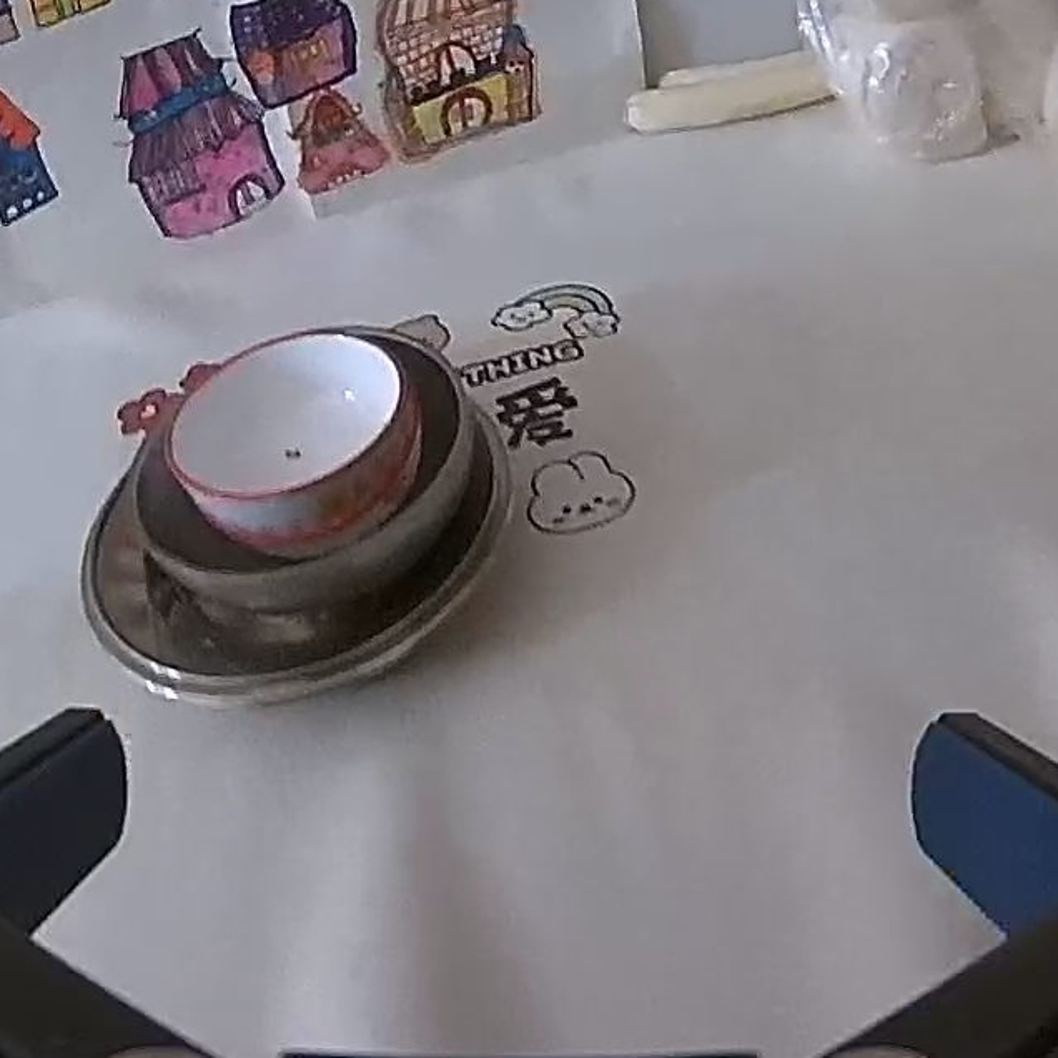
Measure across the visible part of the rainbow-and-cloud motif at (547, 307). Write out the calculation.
Real size ≈ 5.5 cm
Endpoints: (503, 305), (616, 311)
Apparent size = √((616 − 503)² + (311 − 305)²) = 113 px
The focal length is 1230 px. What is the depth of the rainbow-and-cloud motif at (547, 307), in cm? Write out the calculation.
Distance from the camera = focal length × real size ÷ apparent size = 1230 × 5.5 ÷ 113 = 59.9 cm
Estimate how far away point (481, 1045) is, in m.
0.32
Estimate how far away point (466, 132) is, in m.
0.68
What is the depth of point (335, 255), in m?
0.65
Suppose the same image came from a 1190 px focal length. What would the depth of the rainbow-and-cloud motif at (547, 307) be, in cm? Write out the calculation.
Distance from the camera = focal length × real size ÷ apparent size = 1190 × 5.5 ÷ 113 = 57.9 cm
